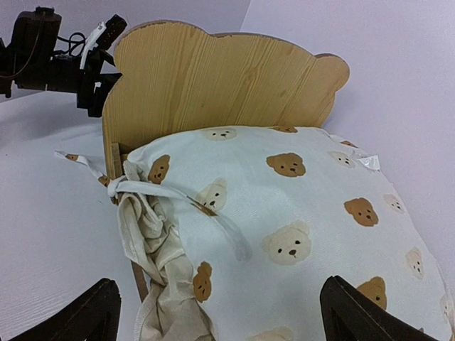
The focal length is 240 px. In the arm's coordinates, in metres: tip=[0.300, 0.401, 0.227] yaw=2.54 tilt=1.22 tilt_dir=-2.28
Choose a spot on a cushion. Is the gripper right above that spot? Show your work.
Cushion: pixel (298, 214)
Spot straight below the gripper: (183, 322)
Gap right in the image ≈ 0.077 m
Gap up in the image ≈ 0.076 m
Image right, in the arm's axes = (cos(yaw), sin(yaw)) = (cos(2.54), sin(2.54)) = (-0.824, 0.566)
Image up, in the arm's axes = (-sin(yaw), cos(yaw)) = (-0.566, -0.824)
Move = gap right × image right + gap up × image up = 0.077 × (-0.824, 0.566) + 0.076 × (-0.566, -0.824) = (-0.106, -0.019) m
New position = tip + move = (0.300, 0.401) + (-0.106, -0.019) = (0.194, 0.382) m
Length of the move = √((-0.106)² + (-0.019)²) = 0.108 m
Lined up (within 0.02 m)? 0.108 ≥ 0.02, so no
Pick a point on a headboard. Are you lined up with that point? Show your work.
Headboard: pixel (214, 79)
Spot straight below the gripper: (183, 322)
Gap right in the image ≈ 0.002 m
Gap up in the image ≈ 0.243 m
Image right, in the arm's axes = (cos(yaw), sin(yaw)) = (cos(2.54), sin(2.54)) = (-0.824, 0.566)
Image up, in the arm's axes = (-sin(yaw), cos(yaw)) = (-0.566, -0.824)
Move = gap right × image right + gap up × image up = 0.002 × (-0.824, 0.566) + 0.243 × (-0.566, -0.824) = (-0.139, -0.199) m
New position = tip + move = (0.300, 0.401) + (-0.139, -0.199) = (0.161, 0.202) m
Length of the move = √((-0.139)² + (-0.199)²) = 0.243 m
Lined up (within 0.02 m)? 0.243 ≥ 0.02, so no
